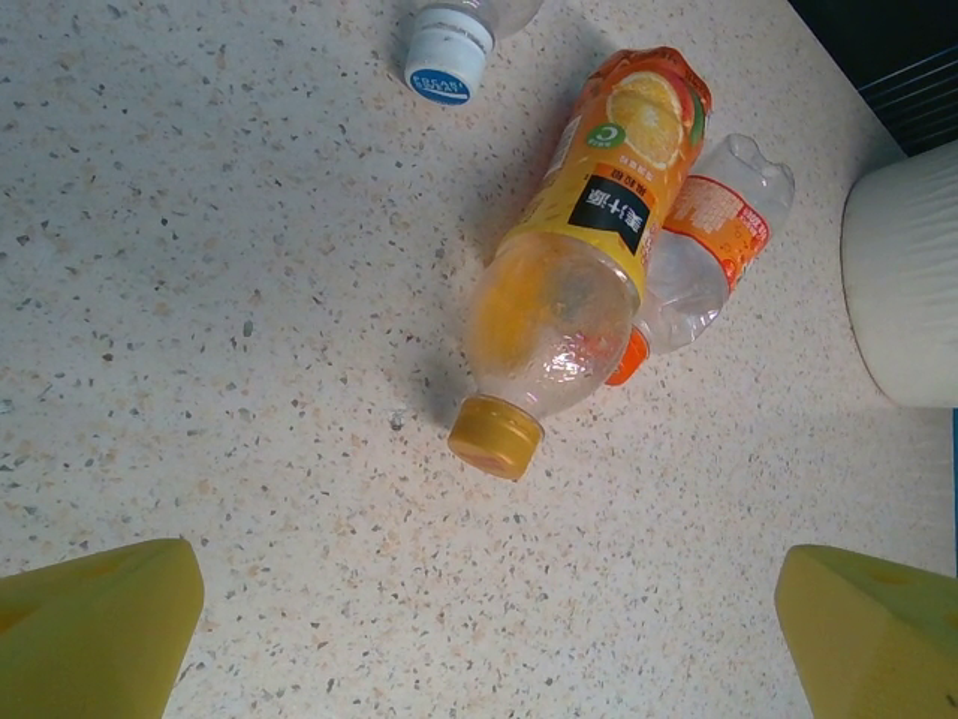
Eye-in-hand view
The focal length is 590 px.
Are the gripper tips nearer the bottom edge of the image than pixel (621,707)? No.
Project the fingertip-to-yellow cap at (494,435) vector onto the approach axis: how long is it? Approx. 9.6 centimeters.
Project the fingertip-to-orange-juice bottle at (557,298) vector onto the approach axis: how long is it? Approx. 12.5 centimeters.
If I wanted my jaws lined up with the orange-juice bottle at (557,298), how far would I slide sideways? 2.4 centimeters right.
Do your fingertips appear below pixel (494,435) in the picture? Yes.
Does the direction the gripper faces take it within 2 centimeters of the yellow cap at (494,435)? No
